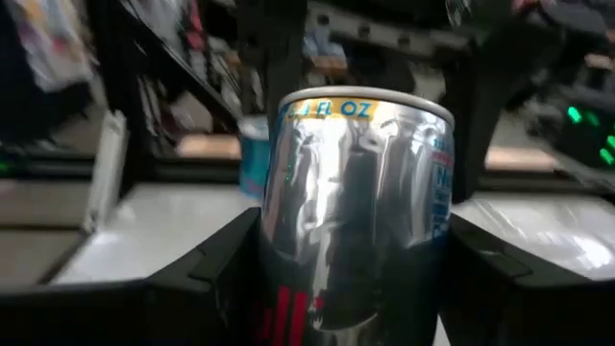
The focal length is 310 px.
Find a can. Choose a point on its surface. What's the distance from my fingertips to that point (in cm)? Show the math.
Where the fingertips would meet: pixel (335, 225), depth: about 10.9 cm
Can: pixel (357, 202), depth: about 6.7 cm
Ahead = object depth - fingertip depth = 6.7 - 10.9 = -4.2 cm
Right of the fingertips: about 0.1 cm
Down from the fingertips: about -1.2 cm
Total distance = sqrt(ahead^2 + right^2 + down^2) = sqrt((-4.2)^2 + 0.1^2 + (-1.2)^2) = 4.4 cm
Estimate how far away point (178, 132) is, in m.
0.48
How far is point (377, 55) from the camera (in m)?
0.16
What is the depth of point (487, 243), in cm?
8.0
